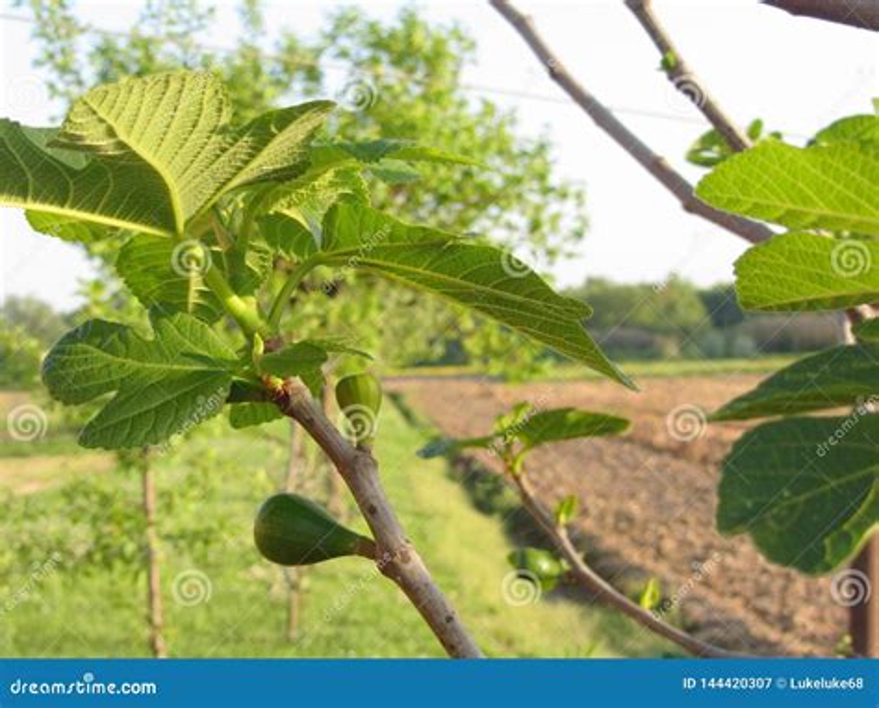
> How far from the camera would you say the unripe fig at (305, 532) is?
0.537 m
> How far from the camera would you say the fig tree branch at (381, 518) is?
0.510 m
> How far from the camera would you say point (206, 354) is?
0.523 m
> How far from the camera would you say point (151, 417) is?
0.521 m
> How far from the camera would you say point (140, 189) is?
0.527 m
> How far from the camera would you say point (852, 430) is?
0.573 m
